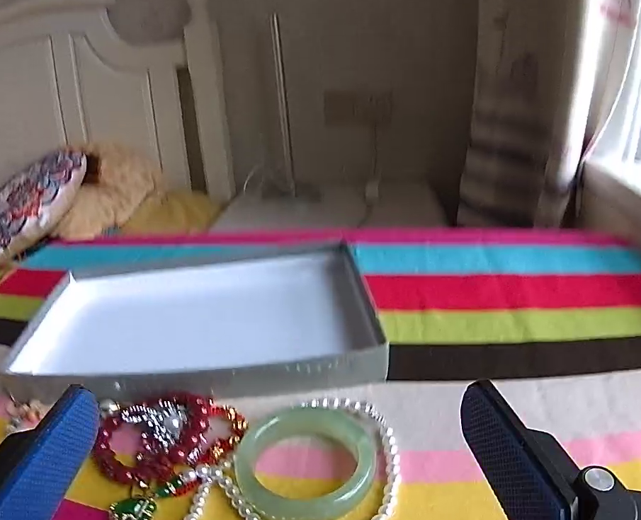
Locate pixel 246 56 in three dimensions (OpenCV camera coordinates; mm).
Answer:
(-184, -533, 1048)

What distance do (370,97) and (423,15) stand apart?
10.44 inches

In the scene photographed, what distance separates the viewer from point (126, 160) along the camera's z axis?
107.9 cm

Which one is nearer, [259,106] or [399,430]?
[399,430]

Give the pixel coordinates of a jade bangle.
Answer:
[314, 506]

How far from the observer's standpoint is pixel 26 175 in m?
0.927

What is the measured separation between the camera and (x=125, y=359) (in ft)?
1.049

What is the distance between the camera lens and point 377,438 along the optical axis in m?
0.245

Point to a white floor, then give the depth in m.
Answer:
(207, 315), 0.371 m

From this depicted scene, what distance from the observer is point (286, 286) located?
40.9cm

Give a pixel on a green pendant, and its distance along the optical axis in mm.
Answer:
(133,510), 190 mm

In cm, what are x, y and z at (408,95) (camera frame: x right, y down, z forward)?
(23.1, -42.3, 105.8)

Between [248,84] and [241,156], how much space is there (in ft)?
0.662

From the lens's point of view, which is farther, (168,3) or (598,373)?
(168,3)

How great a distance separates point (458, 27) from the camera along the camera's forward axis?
962mm

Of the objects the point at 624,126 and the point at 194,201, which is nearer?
the point at 624,126

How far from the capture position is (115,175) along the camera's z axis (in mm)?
1034

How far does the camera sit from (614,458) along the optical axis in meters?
0.206

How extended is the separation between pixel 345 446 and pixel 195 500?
0.304ft

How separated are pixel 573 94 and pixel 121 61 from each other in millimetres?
1087
